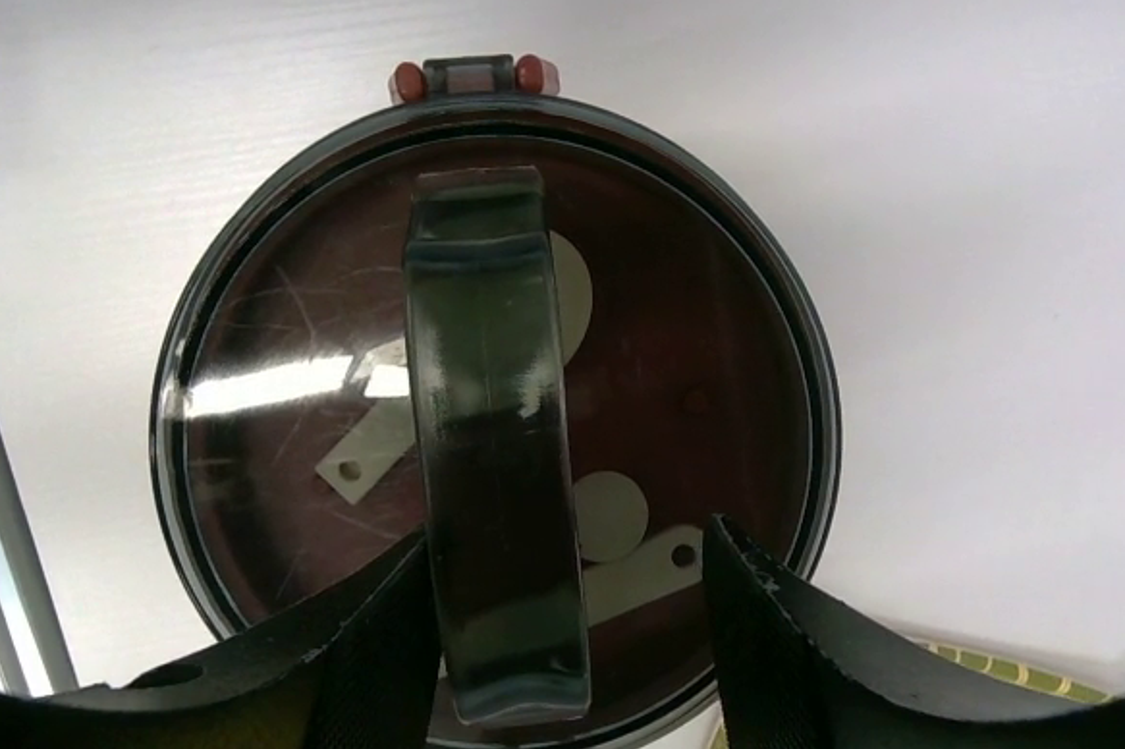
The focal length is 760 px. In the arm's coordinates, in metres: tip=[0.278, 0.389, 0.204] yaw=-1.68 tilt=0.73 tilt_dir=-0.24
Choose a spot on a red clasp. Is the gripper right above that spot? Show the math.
Red clasp: pixel (458, 80)
Where the gripper would land: (573, 526)
Offset right in the picture ≈ -0.022 m
Offset up in the picture ≈ 0.086 m
Picture right, in the arm's axes = (cos(yaw), sin(yaw)) = (cos(-1.68), sin(-1.68)) = (-0.109, -0.994)
Picture up, in the arm's axes = (-sin(yaw), cos(yaw)) = (0.994, -0.109)
Move = offset right × picture right + offset up × picture up = -0.022 × (-0.109, -0.994) + 0.086 × (0.994, -0.109) = (0.088, 0.012) m
New position = tip + move = (0.278, 0.389) + (0.088, 0.012) = (0.366, 0.401) m
Distance to move = √(0.088² + 0.012²) = 0.089 m
Lined up (within 0.02 m)? 0.089 ≥ 0.02, so no
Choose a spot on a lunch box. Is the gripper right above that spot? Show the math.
Lunch box: pixel (718, 369)
Where the gripper would land: (573, 526)
Offset right in the picture ≈ 0.034 m
Offset up in the picture ≈ 0.030 m
Picture right, in the arm's axes = (cos(yaw), sin(yaw)) = (cos(-1.68), sin(-1.68)) = (-0.109, -0.994)
Picture up, in the arm's axes = (-sin(yaw), cos(yaw)) = (0.994, -0.109)
Move = offset right × picture right + offset up × picture up = 0.034 × (-0.109, -0.994) + 0.030 × (0.994, -0.109) = (0.026, -0.037) m
New position = tip + move = (0.278, 0.389) + (0.026, -0.037) = (0.304, 0.352) m
Distance to move = √(0.026² + (-0.037)²) = 0.045 m
Lined up (within 0.02 m)? 0.045 ≥ 0.02, so no
